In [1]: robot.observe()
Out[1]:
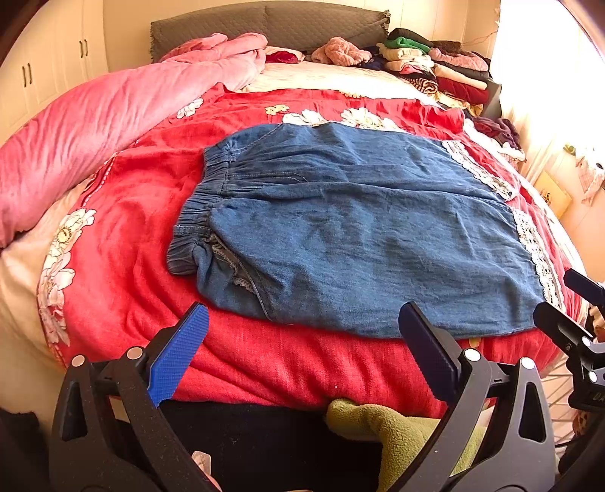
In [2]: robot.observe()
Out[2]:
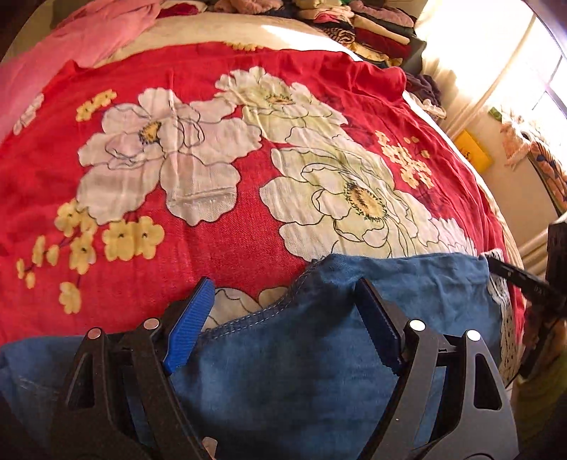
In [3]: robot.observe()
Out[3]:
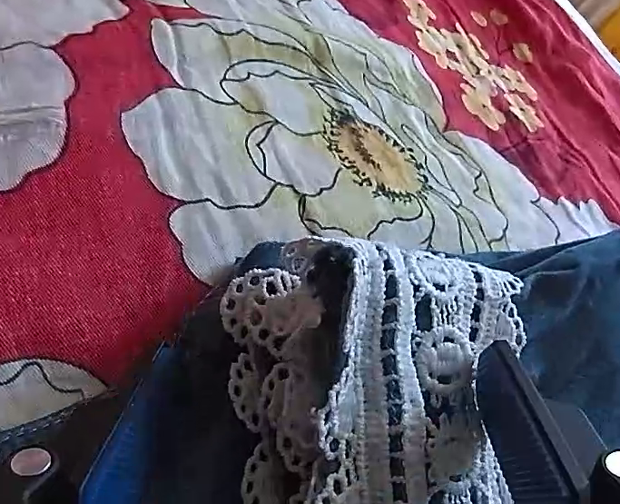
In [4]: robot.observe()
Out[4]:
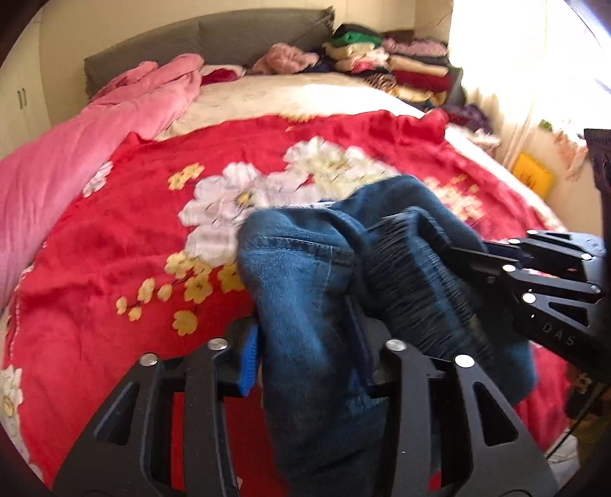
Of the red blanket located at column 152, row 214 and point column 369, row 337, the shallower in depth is point column 369, row 337.
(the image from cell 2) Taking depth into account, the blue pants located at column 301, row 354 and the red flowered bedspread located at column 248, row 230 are 7.8 centimetres apart.
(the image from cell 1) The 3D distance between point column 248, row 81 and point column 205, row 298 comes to 86.4 centimetres.
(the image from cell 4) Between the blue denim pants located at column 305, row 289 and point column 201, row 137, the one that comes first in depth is the blue denim pants located at column 305, row 289.
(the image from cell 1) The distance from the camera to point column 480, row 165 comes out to 38.2 centimetres.
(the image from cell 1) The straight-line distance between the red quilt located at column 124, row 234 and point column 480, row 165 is 63.5 centimetres.
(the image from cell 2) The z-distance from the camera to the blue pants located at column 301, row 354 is 9.2 centimetres.
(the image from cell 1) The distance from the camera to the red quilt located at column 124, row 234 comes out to 20.7 centimetres.
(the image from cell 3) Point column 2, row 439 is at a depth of 9.3 centimetres.
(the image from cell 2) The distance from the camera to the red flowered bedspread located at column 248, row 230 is 13.3 centimetres.
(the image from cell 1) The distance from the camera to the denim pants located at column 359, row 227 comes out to 21.9 centimetres.
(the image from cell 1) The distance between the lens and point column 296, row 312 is 16.3 centimetres.
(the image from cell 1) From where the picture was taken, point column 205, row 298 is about 17.3 centimetres away.
